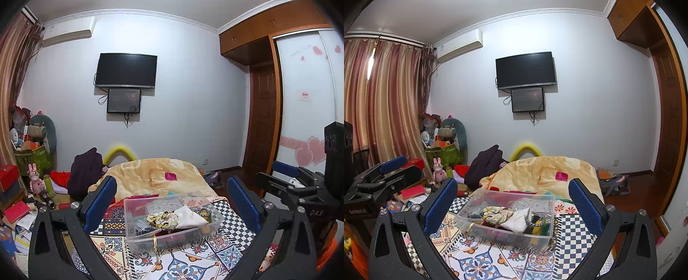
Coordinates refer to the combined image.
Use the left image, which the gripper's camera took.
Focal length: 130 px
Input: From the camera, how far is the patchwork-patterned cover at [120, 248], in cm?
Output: It's roughly 24.8 cm from the lens.
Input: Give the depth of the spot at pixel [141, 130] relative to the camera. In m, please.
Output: Roughly 1.652 m.
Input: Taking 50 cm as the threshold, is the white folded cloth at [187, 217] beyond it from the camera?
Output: No.
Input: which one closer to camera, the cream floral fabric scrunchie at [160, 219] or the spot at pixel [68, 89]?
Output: the cream floral fabric scrunchie at [160, 219]
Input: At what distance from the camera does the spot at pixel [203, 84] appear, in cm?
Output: I'd estimate 181.2 cm.
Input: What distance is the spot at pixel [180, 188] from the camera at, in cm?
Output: Roughly 77.2 cm from the viewpoint.
